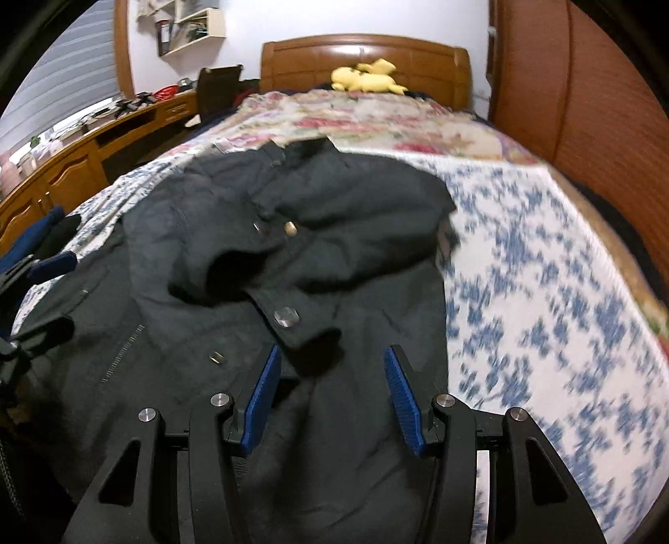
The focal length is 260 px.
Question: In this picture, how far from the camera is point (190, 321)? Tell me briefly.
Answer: I'd say 5.9 in.

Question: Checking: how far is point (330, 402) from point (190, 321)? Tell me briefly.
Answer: It comes to 4.0 in.

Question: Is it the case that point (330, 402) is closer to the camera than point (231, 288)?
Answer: yes

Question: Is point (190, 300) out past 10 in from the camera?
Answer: no

